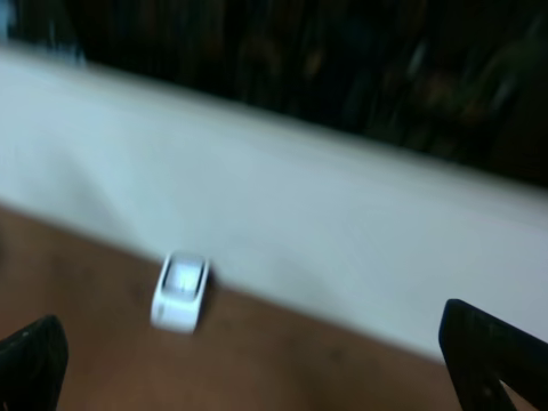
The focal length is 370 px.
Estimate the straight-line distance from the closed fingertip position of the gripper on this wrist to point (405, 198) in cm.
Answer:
58.2

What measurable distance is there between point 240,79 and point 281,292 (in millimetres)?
447

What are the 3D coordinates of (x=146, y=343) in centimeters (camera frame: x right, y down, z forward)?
(-24.0, 25.9, 68.0)

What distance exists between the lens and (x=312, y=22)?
22.62 inches

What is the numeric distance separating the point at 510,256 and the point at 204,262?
57.1 centimetres

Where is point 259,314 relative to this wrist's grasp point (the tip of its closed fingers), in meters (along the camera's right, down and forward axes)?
(-0.025, 0.202, 0.708)

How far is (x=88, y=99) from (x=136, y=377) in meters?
0.513

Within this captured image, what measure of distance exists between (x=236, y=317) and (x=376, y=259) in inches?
12.18

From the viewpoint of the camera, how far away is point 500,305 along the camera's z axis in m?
0.697

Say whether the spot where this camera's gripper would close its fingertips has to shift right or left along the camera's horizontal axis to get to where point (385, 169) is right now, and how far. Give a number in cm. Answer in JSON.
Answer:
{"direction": "right", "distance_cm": 18.5}

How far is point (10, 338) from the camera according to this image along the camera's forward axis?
0.228ft

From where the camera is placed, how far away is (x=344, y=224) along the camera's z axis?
2.241 ft

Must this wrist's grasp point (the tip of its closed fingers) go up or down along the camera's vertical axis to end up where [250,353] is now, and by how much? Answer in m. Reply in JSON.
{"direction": "down", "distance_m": 0.254}

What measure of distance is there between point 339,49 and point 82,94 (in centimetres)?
47.0

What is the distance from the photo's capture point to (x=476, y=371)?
0.280 feet

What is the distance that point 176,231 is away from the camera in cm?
79.0

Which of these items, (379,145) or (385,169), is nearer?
(385,169)

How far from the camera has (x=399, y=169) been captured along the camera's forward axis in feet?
1.992

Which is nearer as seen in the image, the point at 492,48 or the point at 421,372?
the point at 492,48

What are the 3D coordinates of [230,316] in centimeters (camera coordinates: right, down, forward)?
(-9.4, 23.5, 77.8)

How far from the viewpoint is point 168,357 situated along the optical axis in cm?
66.7

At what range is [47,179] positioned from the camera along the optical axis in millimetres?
805

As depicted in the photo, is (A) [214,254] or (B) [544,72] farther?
(A) [214,254]

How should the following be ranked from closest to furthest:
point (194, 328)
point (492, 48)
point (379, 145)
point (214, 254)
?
point (492, 48) → point (379, 145) → point (194, 328) → point (214, 254)

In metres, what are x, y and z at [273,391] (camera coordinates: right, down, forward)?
(-0.002, 0.334, 0.667)

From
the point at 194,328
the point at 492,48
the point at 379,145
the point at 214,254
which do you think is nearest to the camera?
the point at 492,48

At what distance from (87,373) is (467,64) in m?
0.784
